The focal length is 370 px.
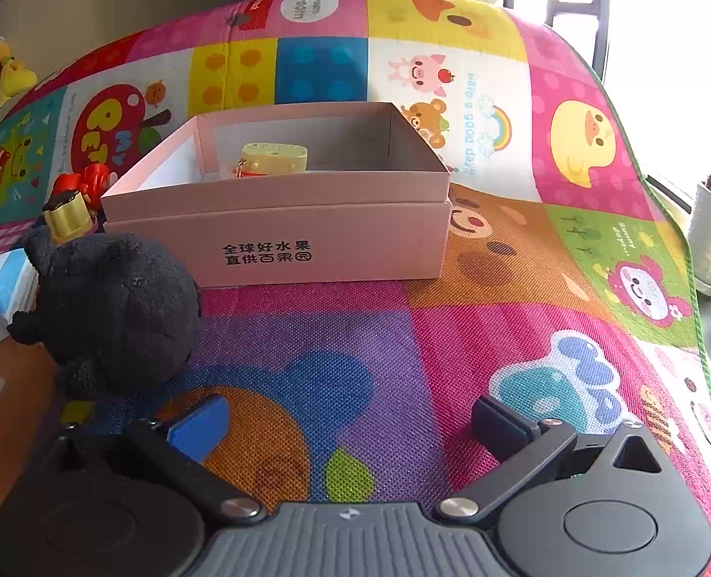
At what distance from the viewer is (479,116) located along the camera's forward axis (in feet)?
1.23

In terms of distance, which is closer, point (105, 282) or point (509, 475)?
point (509, 475)

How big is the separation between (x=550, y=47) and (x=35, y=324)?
22.92 inches

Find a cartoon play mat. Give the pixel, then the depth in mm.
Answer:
(444, 323), 190 mm

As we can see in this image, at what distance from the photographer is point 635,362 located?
0.19 meters

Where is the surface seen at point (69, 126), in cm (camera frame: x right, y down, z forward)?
(-35.9, -21.3, 33.2)

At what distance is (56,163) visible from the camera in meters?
0.33

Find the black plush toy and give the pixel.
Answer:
[115, 314]

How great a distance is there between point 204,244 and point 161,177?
10.8 cm

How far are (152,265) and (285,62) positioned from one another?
32.2 centimetres

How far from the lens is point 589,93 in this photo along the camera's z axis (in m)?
0.37

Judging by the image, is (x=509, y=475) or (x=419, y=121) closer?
(x=509, y=475)

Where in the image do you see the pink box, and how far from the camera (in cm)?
(294, 223), 18.9 cm

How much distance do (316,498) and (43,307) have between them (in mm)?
138

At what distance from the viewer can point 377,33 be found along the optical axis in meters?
0.35

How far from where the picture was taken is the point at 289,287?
0.696 ft

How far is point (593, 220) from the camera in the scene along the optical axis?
1.199 ft

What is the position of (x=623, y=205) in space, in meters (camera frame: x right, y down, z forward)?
(0.352, -0.115, 0.386)

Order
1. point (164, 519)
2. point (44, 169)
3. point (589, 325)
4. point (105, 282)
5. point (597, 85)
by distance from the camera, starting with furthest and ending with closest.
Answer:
point (597, 85) → point (44, 169) → point (589, 325) → point (105, 282) → point (164, 519)

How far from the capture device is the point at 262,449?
135 millimetres
